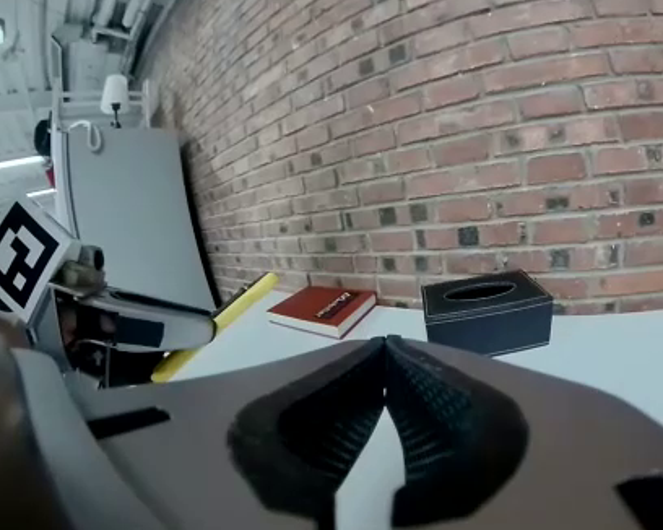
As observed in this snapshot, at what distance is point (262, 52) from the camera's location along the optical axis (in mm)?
598

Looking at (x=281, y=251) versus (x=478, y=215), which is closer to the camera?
(x=478, y=215)

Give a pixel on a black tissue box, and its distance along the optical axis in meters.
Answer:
[488, 309], 0.315 meters

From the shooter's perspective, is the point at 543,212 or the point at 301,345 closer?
the point at 543,212

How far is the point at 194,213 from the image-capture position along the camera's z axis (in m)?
1.202

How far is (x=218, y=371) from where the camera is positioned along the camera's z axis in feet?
1.683

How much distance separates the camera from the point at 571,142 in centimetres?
24.8

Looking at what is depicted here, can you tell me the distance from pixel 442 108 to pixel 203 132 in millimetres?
988

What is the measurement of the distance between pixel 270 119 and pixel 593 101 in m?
0.790

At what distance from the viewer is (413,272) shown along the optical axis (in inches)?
21.23

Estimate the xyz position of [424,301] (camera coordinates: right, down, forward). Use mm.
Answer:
(153, 66, 396)

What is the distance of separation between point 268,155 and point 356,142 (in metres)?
0.325

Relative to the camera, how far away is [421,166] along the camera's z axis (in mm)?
437

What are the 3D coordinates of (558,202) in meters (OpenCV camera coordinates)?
(0.386, -0.093, 0.300)

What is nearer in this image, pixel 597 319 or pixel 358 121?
pixel 597 319

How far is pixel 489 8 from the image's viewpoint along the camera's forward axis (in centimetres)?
22.9

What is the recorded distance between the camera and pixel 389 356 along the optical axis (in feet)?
0.354

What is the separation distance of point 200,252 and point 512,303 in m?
1.379
